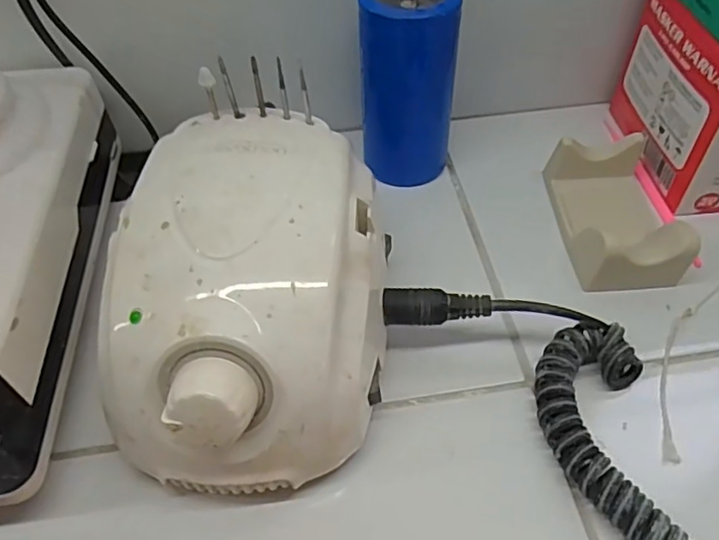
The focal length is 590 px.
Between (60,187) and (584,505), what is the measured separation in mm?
253

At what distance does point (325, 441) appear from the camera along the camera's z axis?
214 mm

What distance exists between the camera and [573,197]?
12.52 inches

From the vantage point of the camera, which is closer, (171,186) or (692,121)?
(171,186)

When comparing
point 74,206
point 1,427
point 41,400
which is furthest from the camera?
point 74,206

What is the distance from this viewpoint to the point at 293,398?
0.663 ft

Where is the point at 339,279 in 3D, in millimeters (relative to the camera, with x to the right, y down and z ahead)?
(-7, 3, 215)

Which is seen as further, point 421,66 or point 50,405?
point 421,66

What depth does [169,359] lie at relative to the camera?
0.198 metres

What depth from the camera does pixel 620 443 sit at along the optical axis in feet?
0.791

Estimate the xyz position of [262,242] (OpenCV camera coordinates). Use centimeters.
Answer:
(-3.5, -1.0, 21.1)

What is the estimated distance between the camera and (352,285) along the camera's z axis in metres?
0.220

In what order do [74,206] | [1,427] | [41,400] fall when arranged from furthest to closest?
[74,206], [41,400], [1,427]

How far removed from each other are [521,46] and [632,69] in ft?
0.353

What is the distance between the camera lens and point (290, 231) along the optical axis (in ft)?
0.701

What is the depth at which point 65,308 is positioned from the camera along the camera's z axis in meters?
0.250

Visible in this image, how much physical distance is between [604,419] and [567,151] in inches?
5.70

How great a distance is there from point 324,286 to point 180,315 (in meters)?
0.050

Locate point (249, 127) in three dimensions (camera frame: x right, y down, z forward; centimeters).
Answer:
(-4.7, -6.0, 25.0)

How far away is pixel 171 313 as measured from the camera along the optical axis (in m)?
0.200

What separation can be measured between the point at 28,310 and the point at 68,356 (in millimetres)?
34

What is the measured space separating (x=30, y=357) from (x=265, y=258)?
0.317ft
